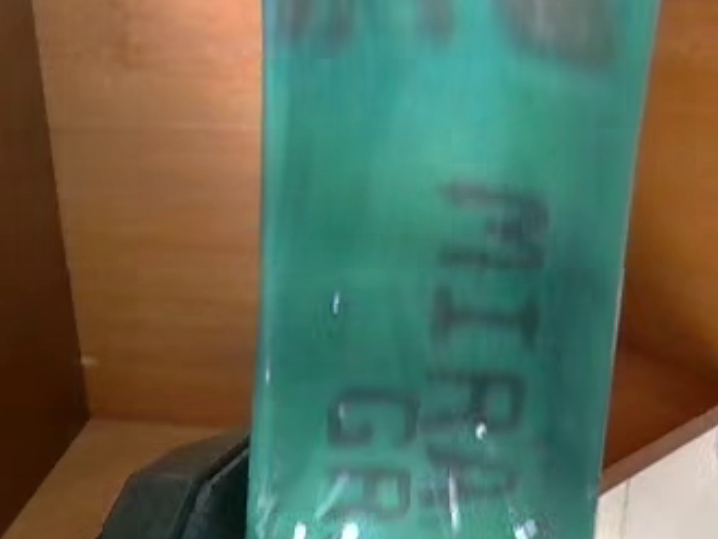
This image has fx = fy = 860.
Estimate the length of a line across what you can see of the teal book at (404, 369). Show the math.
Real size ≈ 3.1 cm
Opposite edges: (260, 367), (610, 373)
Size in the image = √((610 - 260)² + (373 - 367)²) = 350 px
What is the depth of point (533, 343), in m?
0.07
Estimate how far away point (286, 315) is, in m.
0.07
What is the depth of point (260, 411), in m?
0.08
